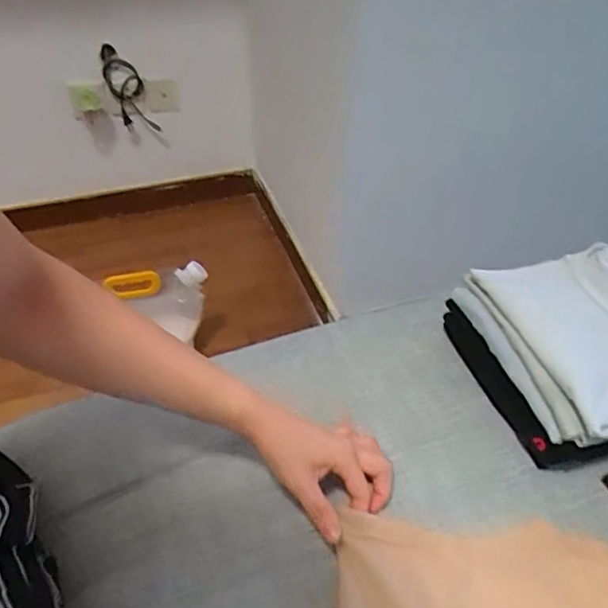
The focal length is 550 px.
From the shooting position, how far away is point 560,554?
17.54 inches

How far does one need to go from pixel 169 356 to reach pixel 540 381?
33.8 centimetres

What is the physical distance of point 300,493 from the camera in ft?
1.483

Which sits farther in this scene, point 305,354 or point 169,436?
point 305,354

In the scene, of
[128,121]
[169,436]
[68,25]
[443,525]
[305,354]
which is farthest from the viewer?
[128,121]

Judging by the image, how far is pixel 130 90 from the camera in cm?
146.5

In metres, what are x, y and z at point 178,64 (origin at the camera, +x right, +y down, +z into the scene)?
(-0.324, -0.621, 1.418)

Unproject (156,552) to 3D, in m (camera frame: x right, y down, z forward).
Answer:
(-0.132, 0.222, 0.486)

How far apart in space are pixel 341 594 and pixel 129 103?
1381 millimetres

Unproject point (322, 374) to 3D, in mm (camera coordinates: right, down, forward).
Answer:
(21, 79, 614)

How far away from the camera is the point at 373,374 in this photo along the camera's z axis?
61.0cm

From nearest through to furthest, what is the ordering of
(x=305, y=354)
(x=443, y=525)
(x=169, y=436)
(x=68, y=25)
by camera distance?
(x=443, y=525), (x=169, y=436), (x=305, y=354), (x=68, y=25)

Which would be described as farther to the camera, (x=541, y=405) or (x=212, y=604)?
(x=541, y=405)

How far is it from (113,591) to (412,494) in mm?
277

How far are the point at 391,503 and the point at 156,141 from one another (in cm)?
133.7

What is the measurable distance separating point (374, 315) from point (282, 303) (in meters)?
0.685

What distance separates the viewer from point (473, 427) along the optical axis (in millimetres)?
560

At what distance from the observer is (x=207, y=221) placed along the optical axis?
1.674 metres

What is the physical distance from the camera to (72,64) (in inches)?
55.13

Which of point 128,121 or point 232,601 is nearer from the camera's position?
point 232,601

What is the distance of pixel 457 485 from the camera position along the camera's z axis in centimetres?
51.8

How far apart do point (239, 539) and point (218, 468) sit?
7.7 centimetres

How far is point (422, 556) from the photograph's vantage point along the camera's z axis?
454mm
